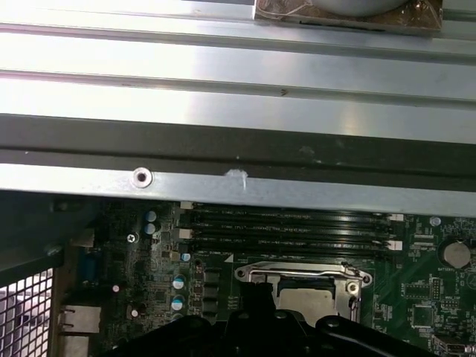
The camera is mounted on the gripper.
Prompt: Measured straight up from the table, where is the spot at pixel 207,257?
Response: It's 25 millimetres up.

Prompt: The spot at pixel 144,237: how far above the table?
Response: It's 25 millimetres up.

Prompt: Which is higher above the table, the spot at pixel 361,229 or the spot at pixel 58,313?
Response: It's the spot at pixel 58,313.

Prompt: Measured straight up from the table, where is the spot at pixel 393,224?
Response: It's 40 millimetres up.

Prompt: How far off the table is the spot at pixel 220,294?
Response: It's 26 millimetres up.

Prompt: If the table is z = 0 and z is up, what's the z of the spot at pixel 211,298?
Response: Its height is 29 millimetres.

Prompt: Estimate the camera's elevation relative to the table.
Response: It's 246 millimetres up.

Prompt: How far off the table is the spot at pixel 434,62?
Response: Its height is 0 millimetres.

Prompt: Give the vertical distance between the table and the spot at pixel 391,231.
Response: It's 39 millimetres up.

